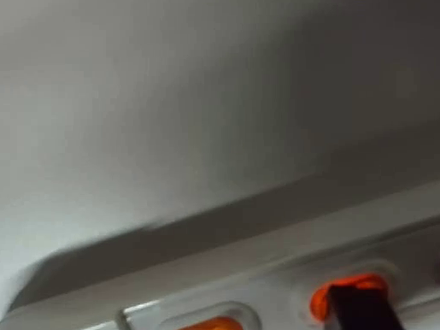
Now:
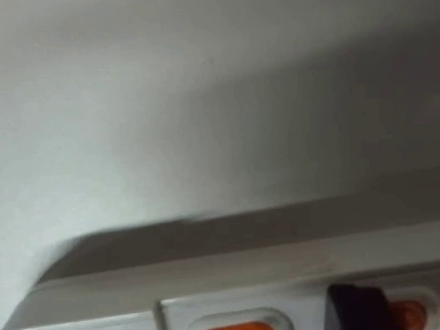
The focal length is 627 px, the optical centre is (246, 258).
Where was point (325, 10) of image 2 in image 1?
out of view
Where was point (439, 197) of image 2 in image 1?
[396, 168]
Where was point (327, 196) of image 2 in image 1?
[283, 183]
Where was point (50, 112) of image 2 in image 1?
out of view
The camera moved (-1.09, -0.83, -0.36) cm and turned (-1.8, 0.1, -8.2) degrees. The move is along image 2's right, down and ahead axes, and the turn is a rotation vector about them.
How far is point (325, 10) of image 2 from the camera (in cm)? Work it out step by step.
In image 1: out of view, so can't triangulate
Depth by eye ~ 17.9 cm
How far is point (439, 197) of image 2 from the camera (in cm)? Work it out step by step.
In image 1: (396, 168)
Lens distortion: small
Corrected for the turn = (396, 168) rotated by (1.8, -0.1, 8.2) degrees = (408, 170)
Parallax in x = 408 - 439 = -31 px
Pixels from centre = 408 - 246 = 162 px
Depth = (focal length * move right - pixels from centre * move ahead) / parallax = (627 * (-1.09) - 162 * (-0.36)) / (-31) = (-683.43 - (-58.32)) / (-31) = -625.11 / (-31) = 20.2 cm
